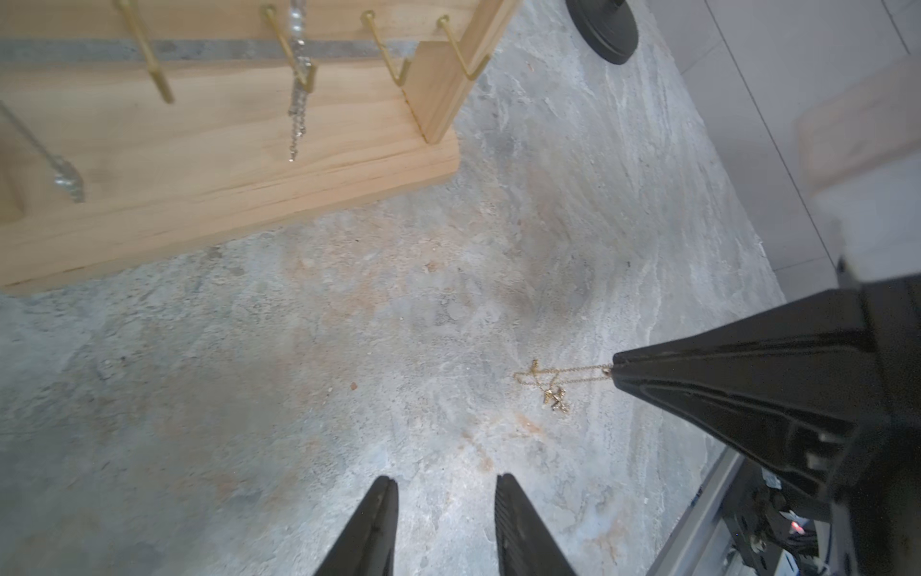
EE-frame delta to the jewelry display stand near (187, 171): 123 millimetres to the left / 71 millimetres up / 100 millimetres forward
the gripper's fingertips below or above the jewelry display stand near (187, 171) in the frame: below
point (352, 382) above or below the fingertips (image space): above
